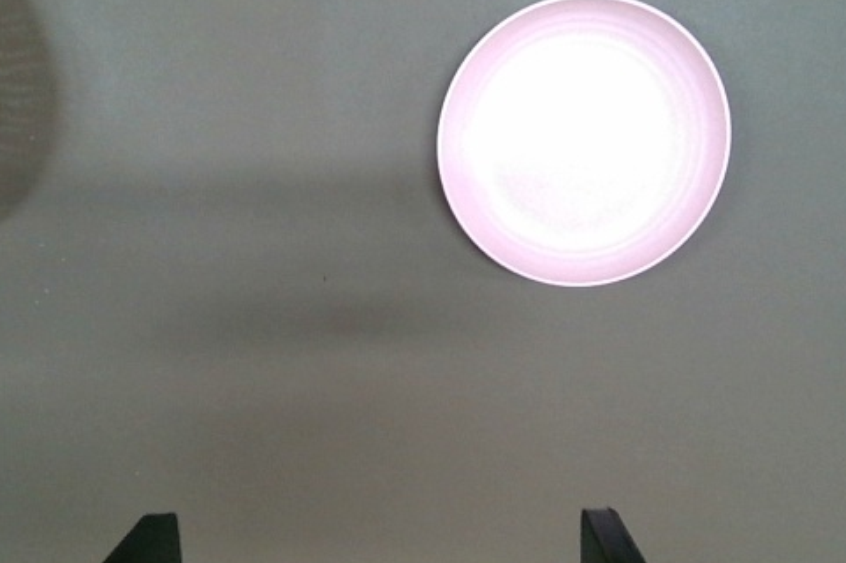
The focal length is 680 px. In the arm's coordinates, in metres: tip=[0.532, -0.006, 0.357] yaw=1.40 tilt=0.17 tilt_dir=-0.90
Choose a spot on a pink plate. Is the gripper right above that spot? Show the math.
Pink plate: at (584, 131)
Spot straight below the gripper: (459, 242)
Error right in the picture ~ 0.088 m
Error up in the picture ~ 0.081 m
Picture right, in the arm's axes = (cos(yaw), sin(yaw)) = (cos(1.40), sin(1.40)) = (0.170, 0.985)
Picture up, in the arm's axes = (-sin(yaw), cos(yaw)) = (-0.985, 0.170)
Move = error right * picture right + error up * picture up = 0.088 * (0.170, 0.985) + 0.081 * (-0.985, 0.170) = (-0.065, 0.100) m
Goal = tip + move = (0.532, -0.006) + (-0.065, 0.100) = (0.467, 0.094) m
Length of the move = sqrt((-0.065)**2 + 0.100**2) = 0.119 m
Lined up (within 0.02 m)? 0.119 >= 0.02, so no
